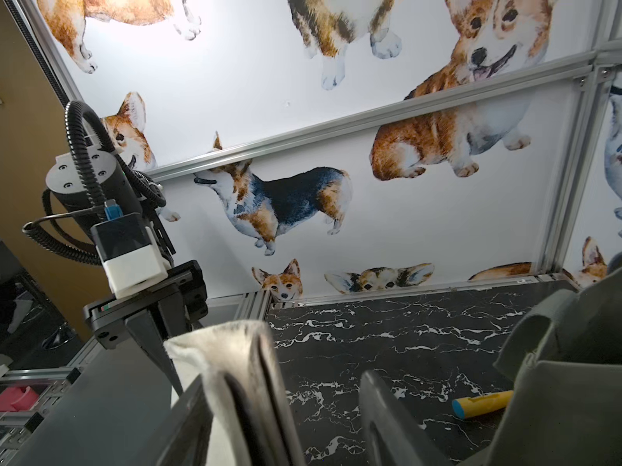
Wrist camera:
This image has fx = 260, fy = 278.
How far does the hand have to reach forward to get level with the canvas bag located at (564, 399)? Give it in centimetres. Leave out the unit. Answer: 7.0
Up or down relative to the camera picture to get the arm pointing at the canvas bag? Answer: down
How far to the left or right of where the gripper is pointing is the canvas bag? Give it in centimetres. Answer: right by 21.8
